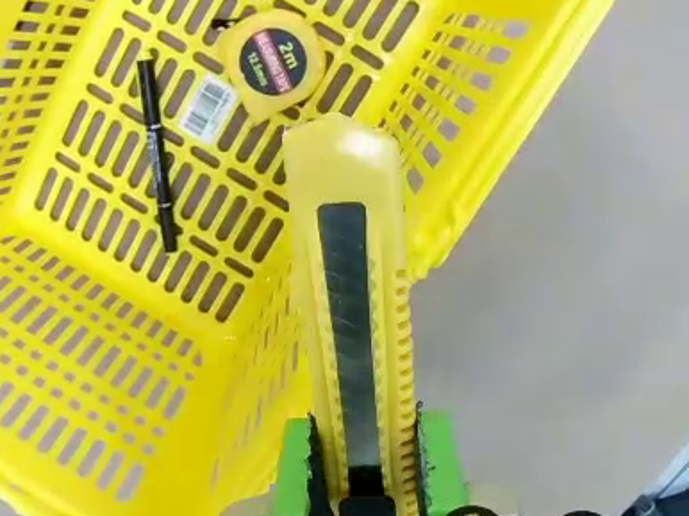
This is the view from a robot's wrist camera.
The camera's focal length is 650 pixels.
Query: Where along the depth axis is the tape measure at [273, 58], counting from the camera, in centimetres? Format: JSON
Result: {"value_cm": 36.2}
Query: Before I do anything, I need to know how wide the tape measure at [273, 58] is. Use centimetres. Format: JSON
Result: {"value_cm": 5.7}
